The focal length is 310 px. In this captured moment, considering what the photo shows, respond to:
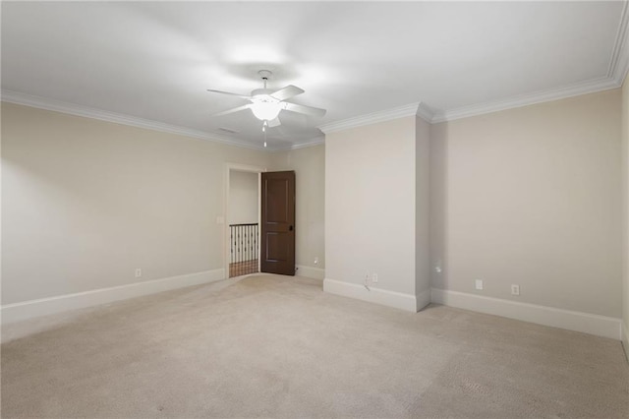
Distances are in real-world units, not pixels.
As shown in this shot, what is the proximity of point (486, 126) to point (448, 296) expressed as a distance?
2.35 metres

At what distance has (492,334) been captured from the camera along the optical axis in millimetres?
3336

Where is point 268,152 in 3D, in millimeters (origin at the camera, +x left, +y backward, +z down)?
(1004, -6859, -1241)

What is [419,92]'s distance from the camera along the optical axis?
3.64 meters

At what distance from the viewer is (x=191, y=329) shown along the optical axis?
3.48 metres

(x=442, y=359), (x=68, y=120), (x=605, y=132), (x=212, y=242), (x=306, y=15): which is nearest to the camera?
(x=306, y=15)

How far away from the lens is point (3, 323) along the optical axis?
144 inches

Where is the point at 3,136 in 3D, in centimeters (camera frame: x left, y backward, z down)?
(367, -369, -86)

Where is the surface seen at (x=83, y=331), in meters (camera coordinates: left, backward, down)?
(2.52, -3.40, 1.33)

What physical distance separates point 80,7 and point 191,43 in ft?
2.39

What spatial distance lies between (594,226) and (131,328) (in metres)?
5.23

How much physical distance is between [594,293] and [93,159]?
6432mm

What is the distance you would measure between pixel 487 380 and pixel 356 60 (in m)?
2.90

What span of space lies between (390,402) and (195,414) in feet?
4.34

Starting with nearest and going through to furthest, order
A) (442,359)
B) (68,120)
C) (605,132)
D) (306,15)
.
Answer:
(306,15) → (442,359) → (605,132) → (68,120)

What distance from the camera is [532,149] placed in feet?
12.3

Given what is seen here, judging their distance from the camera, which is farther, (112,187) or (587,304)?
(112,187)

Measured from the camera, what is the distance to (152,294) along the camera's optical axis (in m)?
4.89

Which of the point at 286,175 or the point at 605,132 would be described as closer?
the point at 605,132

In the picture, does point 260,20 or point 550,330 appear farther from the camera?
point 550,330

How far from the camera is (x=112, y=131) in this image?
15.0 ft

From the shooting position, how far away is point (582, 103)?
11.4 feet

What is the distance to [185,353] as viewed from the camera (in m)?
2.89
